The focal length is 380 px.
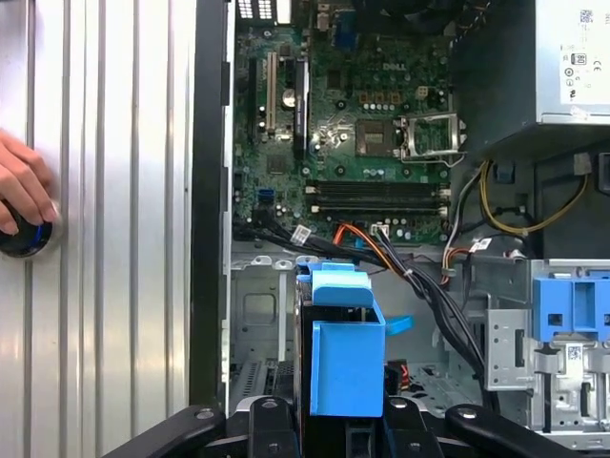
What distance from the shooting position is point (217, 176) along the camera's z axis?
263 millimetres

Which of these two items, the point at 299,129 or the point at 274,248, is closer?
the point at 299,129

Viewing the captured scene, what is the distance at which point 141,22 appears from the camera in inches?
17.33

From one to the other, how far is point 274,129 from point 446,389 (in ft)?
1.074

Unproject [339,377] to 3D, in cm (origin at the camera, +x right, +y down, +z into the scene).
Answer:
(1.0, 4.0, 10.4)

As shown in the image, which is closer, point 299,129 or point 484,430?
point 484,430

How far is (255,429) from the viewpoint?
0.094 metres

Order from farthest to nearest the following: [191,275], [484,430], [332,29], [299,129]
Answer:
[332,29] → [299,129] → [191,275] → [484,430]

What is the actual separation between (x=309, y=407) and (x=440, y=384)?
346mm

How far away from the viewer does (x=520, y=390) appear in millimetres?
291

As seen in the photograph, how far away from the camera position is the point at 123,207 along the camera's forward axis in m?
0.433

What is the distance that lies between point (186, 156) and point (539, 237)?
16.34 inches

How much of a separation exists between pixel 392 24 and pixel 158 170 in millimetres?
294

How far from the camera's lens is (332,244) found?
0.353 metres

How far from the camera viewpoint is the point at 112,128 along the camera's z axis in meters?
0.434

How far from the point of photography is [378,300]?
17.35 inches

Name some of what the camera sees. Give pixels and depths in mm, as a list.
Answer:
- black knob (24, 238): 389 mm

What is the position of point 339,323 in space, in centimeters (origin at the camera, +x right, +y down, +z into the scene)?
(1.0, 2.5, 10.5)
